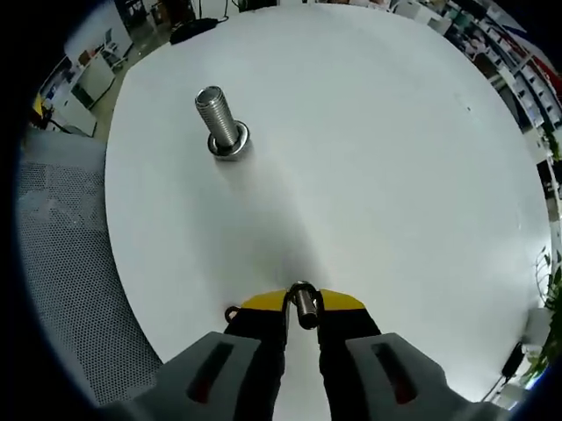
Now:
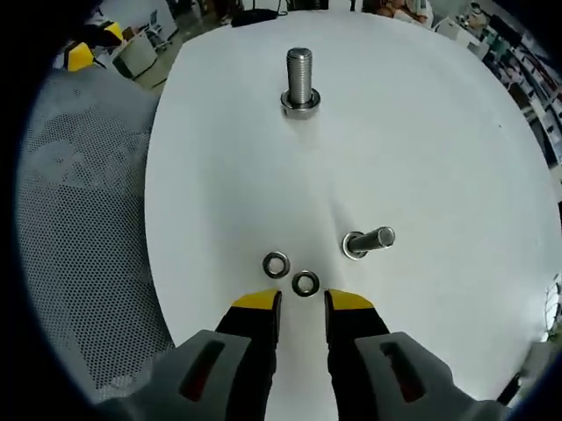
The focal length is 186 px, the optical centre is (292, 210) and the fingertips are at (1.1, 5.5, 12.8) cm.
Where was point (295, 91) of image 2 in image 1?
[219, 135]
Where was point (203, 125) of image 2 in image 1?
[146, 180]
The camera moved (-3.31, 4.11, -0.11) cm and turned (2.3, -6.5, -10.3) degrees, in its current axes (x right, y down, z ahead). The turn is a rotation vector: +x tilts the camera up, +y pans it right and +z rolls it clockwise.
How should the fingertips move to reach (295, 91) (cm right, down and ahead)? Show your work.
Same point in image 1: (219, 135)
Lens distortion: too large to triangulate
Depth ≈ 13.5 cm
Right of the camera ≈ 0.2 cm
Down from the camera ≈ -10.1 cm
Offset = (right, down, depth) − fingertips = (0.2, -10.1, 13.5) − (1.1, 5.5, 12.8) = (-0.9, -15.6, 0.7) cm
If I closed now, would that point be between the fingertips? no
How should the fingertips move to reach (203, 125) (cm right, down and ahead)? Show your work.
Same point in image 1: (146, 180)
Lens distortion: large, but it has little effect on this depth
With the camera's turn undone = (146, 180) rotated by (-2.3, 6.5, 10.3) degrees = (185, 168)
Disparity in y = 168 − 125 = 43 px
Pixels from centre = 168 − 210 = -42 px
Depth = (focal length × move down − pixels from centre × move ahead) ÷ disparity = (186 × 4.11 − (-42) × (-0.11)) ÷ 43 = (764.46 − 4.62) ÷ 43 = 759.84 ÷ 43 = 17.7 cm
Right of the camera ≈ -10.2 cm
Down from the camera ≈ -9.6 cm
Offset = (right, down, depth) − fingertips = (-10.2, -9.6, 17.7) − (1.1, 5.5, 12.8) = (-11.3, -15.1, 4.9) cm
If I closed now, would that point be between the fingertips? no
